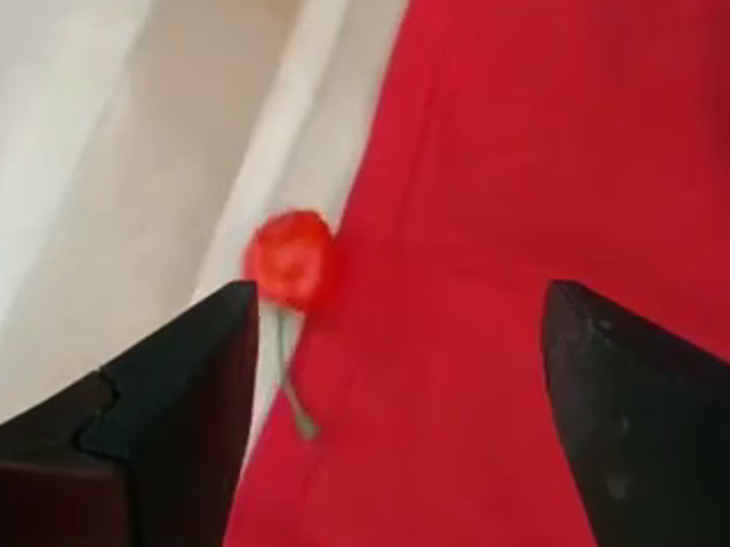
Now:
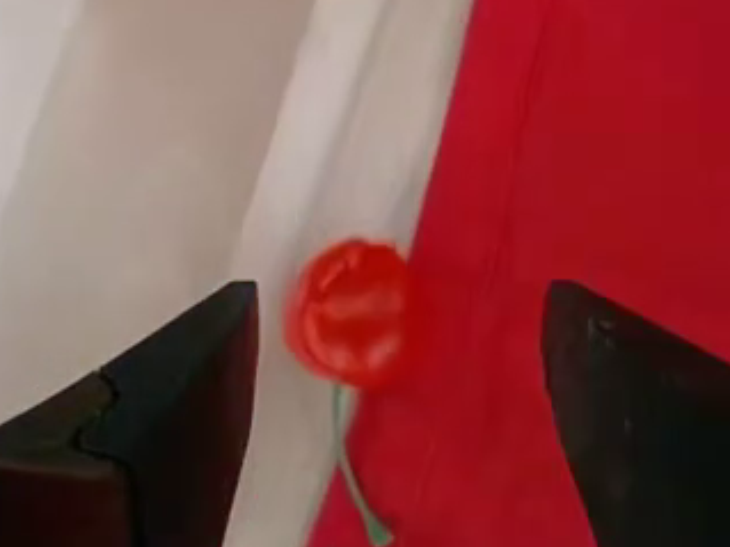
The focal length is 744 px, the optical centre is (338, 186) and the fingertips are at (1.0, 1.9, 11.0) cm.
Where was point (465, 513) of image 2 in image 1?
[372, 411]
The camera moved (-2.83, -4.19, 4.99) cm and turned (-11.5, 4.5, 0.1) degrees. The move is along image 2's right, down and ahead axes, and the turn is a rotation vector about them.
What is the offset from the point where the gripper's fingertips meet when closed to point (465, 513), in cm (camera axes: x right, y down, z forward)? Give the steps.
Same point in image 1: (372, 411)
Lens distortion: small
With the camera's turn undone = (372, 411) rotated by (11.5, -4.5, -0.1) degrees = (313, 255)
Parallax in y = 255 - 513 = -258 px
Pixels from centre = 255 - 186 = 69 px
Depth = (focal length * move down - pixels from centre * move ahead) / parallax = (744 * (-4.19) - 69 * 4.99) / (-258) = (-3117.36 - 344.31) / (-258) = -3461.67 / (-258) = 13.4 cm
Right of the camera = (x - centre x) * depth / focal length = (465 - 338) * 13.4 / 744 = 2.3 cm
Down from the camera = (y - centre y) * depth / focal length = (513 - 186) * 13.4 / 744 = 5.9 cm
Offset = (right, down, depth) - fingertips = (2.3, 5.9, 13.4) - (1.0, 1.9, 11.0) = (1.3, 4.0, 2.4) cm
Would the fingertips close on that exact spot? no
